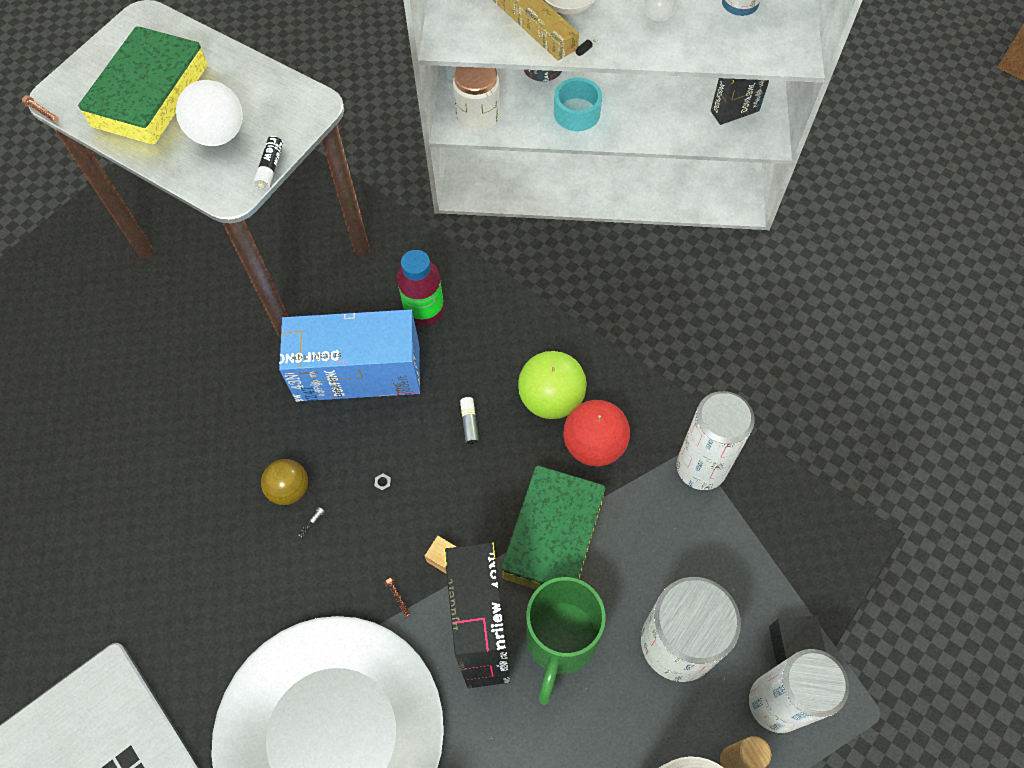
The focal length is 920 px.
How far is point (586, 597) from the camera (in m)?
0.84
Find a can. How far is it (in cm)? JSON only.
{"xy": [690, 629], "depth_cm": 78.2}
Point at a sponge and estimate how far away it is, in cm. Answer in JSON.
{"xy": [143, 84], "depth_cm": 84.1}
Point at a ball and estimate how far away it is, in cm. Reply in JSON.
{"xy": [209, 113], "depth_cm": 79.9}
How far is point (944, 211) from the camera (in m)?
1.96
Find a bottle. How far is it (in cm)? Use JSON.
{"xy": [420, 288], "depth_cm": 98.0}
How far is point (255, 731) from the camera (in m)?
0.85
